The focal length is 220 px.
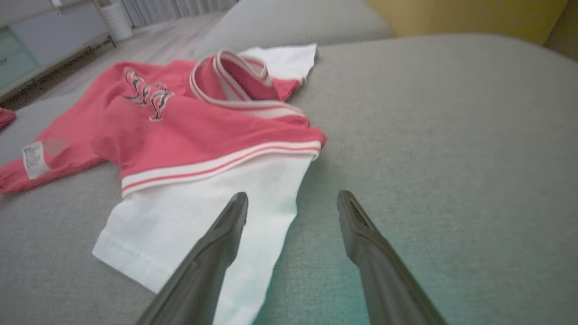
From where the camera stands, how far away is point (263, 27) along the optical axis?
0.603 m

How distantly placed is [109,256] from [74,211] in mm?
75

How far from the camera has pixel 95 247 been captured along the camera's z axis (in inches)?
6.12

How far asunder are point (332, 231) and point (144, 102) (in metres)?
0.237

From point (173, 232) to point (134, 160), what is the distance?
0.277ft

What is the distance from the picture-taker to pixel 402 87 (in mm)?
237

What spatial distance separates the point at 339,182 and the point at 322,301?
8.2 cm

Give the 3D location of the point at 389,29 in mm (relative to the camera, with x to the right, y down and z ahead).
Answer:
(263, -397, 568)

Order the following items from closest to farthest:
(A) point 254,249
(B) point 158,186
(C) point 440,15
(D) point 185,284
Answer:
(D) point 185,284, (A) point 254,249, (B) point 158,186, (C) point 440,15

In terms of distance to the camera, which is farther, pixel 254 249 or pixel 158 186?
pixel 158 186

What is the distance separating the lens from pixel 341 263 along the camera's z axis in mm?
136

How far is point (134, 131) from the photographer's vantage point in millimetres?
208

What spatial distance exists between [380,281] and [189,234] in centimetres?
13.2

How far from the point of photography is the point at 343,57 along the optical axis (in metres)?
0.312

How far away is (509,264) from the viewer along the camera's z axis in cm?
12.2

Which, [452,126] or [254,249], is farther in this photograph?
[452,126]

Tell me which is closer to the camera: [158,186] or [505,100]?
[158,186]

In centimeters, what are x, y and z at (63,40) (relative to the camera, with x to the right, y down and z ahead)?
(-205.5, -128.0, 190.0)

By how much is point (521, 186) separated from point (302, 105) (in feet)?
0.625

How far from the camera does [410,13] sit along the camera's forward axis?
52.2cm

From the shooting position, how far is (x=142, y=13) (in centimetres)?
314.8

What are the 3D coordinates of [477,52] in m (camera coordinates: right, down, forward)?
(0.255, -0.174, 0.288)

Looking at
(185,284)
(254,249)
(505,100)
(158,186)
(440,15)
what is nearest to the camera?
(185,284)
